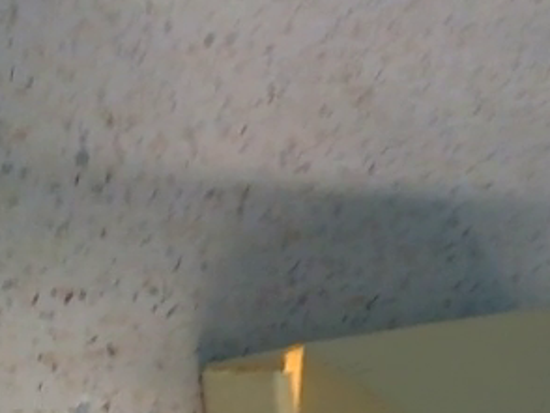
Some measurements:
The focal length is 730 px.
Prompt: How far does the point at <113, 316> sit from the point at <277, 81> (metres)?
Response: 0.101 m

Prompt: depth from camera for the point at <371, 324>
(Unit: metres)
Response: 0.257 m

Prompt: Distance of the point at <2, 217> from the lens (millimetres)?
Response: 185 mm

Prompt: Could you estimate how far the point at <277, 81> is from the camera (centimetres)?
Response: 25.2 cm

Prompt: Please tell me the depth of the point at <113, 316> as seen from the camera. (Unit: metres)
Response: 0.199 m

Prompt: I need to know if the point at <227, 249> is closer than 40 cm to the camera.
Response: Yes

